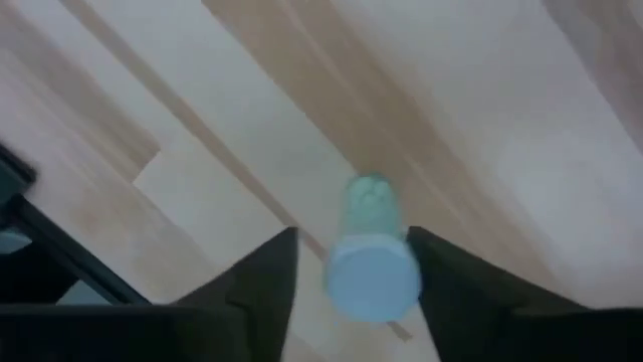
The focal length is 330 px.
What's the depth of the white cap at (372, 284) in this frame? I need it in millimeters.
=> Roughly 91 mm.
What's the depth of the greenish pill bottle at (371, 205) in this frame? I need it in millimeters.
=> Roughly 117 mm.
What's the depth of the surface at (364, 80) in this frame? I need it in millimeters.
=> Roughly 131 mm.
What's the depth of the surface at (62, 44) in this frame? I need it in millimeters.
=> Roughly 144 mm.
